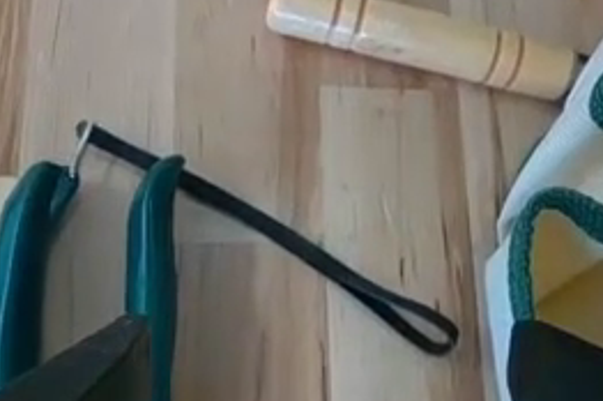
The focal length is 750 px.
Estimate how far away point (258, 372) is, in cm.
20.7
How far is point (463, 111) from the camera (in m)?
0.23
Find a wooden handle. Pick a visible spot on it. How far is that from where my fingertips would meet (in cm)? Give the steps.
Where the fingertips would meet: pixel (336, 364), depth ≈ 11.0 cm
Wooden handle: pixel (424, 35), depth ≈ 22.5 cm
Ahead = object depth - fingertip depth = 22.5 - 11.0 = 11.5 cm
Right of the fingertips ≈ 3.7 cm
Down from the fingertips ≈ -7.9 cm
Straight-line distance = √(ahead² + right² + down²) = √(11.5² + 3.7² + (-7.9)²) = 14.4 cm
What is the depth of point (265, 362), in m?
0.21
